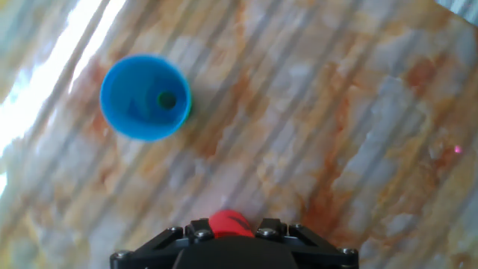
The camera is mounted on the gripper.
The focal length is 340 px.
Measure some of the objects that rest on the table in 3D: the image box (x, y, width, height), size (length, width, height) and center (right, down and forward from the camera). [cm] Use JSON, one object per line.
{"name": "blue plastic cup", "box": [100, 55, 92, 86], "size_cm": [7.5, 6.7, 9.6], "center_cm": [-8.7, -3.5, 34.5]}

